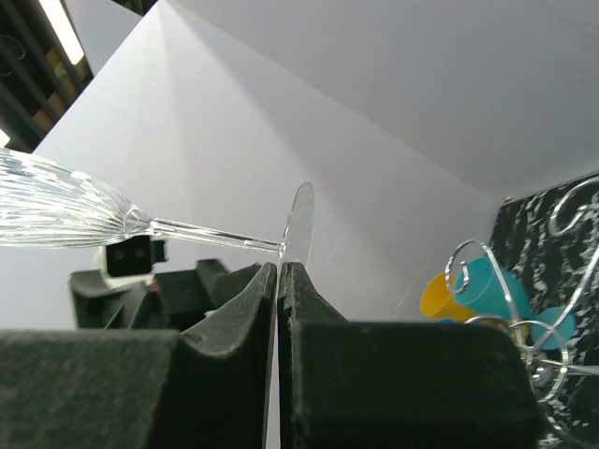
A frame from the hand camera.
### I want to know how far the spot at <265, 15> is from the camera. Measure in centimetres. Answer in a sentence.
The distance between the lens and the spot at <265, 15> is 76.9 cm.

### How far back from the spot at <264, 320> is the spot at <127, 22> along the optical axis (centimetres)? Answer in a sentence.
Along the optical axis, the spot at <127, 22> is offset behind the spot at <264, 320> by 93.1 cm.

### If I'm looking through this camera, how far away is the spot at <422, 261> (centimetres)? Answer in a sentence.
The spot at <422, 261> lies at roughly 84.6 cm from the camera.

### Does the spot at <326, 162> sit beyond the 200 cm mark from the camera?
Nope

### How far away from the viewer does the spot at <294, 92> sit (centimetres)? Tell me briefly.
The spot at <294, 92> sits 85.7 cm from the camera.

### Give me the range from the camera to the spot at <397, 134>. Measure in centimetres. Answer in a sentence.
The range from the camera to the spot at <397, 134> is 88.9 cm.

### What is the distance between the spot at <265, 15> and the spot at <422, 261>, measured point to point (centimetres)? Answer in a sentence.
The Euclidean distance from the spot at <265, 15> to the spot at <422, 261> measures 63.8 cm.

